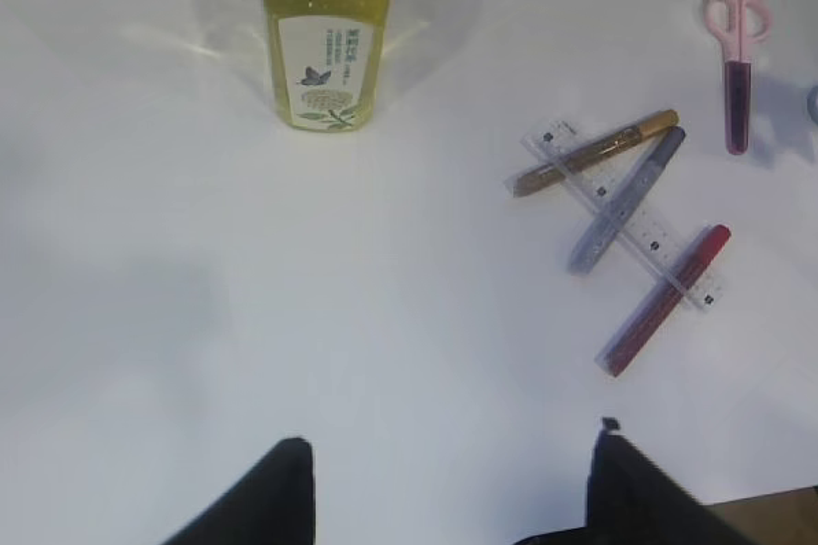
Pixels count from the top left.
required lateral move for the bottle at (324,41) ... left
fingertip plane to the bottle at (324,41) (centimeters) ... 24.2
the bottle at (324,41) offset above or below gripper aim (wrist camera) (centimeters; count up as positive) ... 7.5
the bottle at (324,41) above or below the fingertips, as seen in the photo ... above
